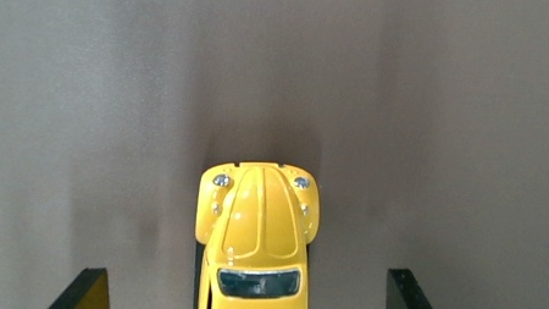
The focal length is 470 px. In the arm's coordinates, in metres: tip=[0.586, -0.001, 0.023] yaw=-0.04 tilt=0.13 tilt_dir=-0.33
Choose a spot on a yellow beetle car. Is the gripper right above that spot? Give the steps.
Yellow beetle car: at (259, 209)
Where the gripper would land: (247, 270)
Offset right in the image ≈ 0.005 m
Offset up in the image ≈ 0.020 m
Image right, in the arm's axes = (cos(yaw), sin(yaw)) = (cos(-0.04), sin(-0.04)) = (0.999, -0.040)
Image up, in the arm's axes = (-sin(yaw), cos(yaw)) = (0.040, 0.999)
Move = offset right × image right + offset up × image up = 0.005 × (0.999, -0.040) + 0.020 × (0.040, 0.999) = (0.006, 0.020) m
New position = tip + move = (0.586, -0.001) + (0.006, 0.020) = (0.592, 0.019) m
Length of the move = √(0.006² + 0.020²) = 0.021 m
Lined up (within 0.02 m)? 0.021 ≥ 0.02, so no
